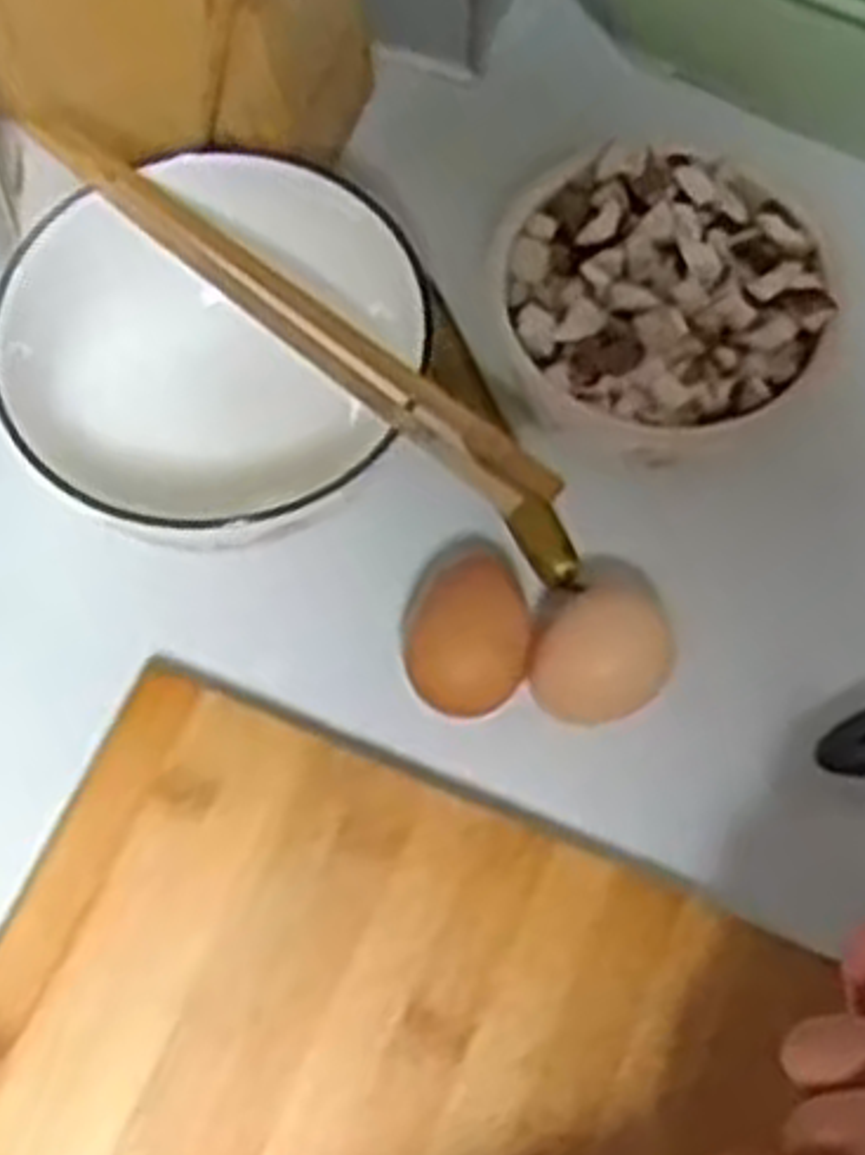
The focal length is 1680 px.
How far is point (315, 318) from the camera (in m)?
0.572
